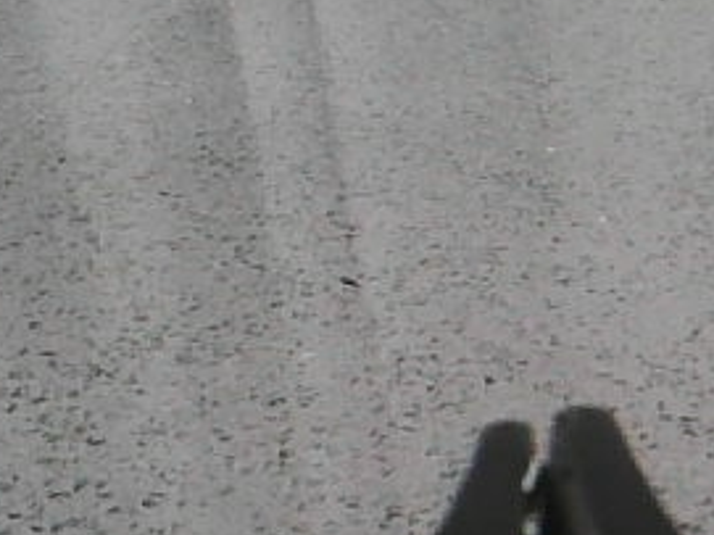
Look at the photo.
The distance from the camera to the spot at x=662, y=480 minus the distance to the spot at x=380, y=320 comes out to -6.1 cm.
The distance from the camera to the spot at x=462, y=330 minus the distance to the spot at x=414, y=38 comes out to -19.2 cm.
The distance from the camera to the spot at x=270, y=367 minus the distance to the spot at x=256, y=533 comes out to 4.8 cm.
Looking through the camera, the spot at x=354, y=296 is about 32.6 cm away.
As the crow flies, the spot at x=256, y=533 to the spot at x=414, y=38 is 28.6 cm.
